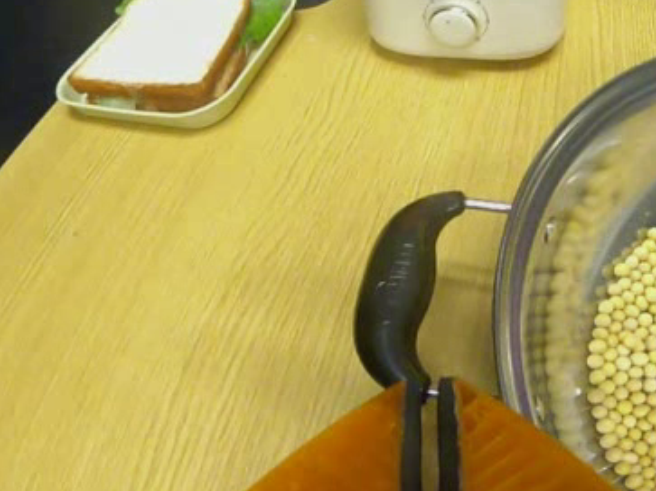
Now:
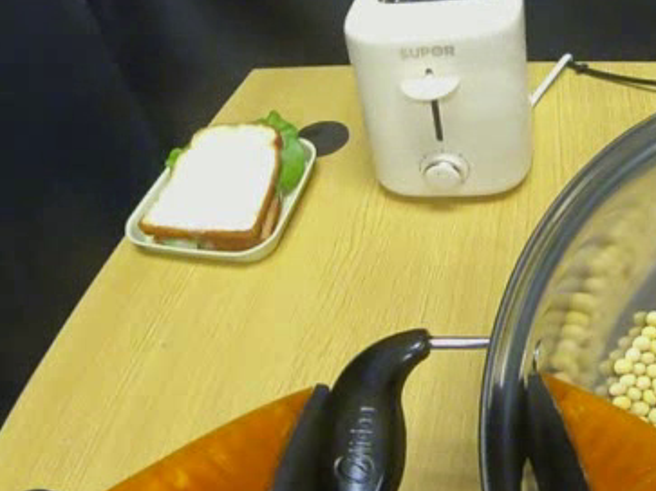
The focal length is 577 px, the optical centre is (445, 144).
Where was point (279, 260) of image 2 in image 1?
[233, 128]
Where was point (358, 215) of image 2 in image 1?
[340, 78]
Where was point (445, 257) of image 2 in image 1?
[447, 135]
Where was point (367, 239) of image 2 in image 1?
[348, 107]
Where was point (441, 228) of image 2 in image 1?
[445, 98]
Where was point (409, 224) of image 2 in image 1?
[404, 91]
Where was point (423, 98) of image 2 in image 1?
out of view
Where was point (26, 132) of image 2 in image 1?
out of view
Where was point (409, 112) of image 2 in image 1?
out of view
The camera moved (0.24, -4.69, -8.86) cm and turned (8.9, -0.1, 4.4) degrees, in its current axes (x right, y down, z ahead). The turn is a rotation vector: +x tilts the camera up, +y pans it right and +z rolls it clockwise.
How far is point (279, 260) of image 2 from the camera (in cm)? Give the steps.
In image 1: (233, 128)
Lens distortion: too large to triangulate
Depth by eye ≈ 39.0 cm
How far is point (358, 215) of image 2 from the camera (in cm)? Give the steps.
In image 1: (340, 78)
Lens distortion: too large to triangulate
Depth by eye ≈ 42.1 cm
